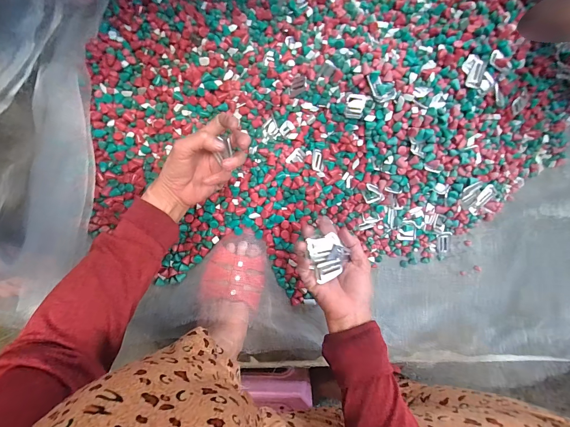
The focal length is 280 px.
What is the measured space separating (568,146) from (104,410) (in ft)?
2.470

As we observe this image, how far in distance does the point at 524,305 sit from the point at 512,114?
355 millimetres

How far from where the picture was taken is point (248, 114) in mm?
465

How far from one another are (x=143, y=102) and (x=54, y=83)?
12.0 centimetres

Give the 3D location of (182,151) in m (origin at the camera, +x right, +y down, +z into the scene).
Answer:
(-0.117, -0.071, 0.322)

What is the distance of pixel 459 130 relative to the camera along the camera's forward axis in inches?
17.94

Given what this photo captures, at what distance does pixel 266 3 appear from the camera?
0.466 metres

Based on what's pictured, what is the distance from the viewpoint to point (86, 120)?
0.420m

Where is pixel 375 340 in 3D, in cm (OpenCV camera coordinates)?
(11.1, 15.5, 34.5)

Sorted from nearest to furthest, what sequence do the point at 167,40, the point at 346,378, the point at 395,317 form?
the point at 346,378
the point at 167,40
the point at 395,317

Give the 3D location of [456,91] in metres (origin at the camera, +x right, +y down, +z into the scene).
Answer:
(0.262, -0.187, 0.431)

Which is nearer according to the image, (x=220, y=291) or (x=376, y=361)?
(x=376, y=361)

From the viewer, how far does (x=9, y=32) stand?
36.4cm

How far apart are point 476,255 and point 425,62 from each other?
1.174 feet

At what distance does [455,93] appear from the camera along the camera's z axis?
0.431m

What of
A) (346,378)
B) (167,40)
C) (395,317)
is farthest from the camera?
(395,317)

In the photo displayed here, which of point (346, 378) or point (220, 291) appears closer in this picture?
point (346, 378)

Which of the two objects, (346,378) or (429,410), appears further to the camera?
(429,410)

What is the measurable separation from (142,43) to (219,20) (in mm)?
129

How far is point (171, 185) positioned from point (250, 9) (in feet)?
1.112

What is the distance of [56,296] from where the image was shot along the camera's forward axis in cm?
27.9

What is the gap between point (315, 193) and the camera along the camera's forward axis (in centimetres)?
47.9

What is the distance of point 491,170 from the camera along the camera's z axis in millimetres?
492
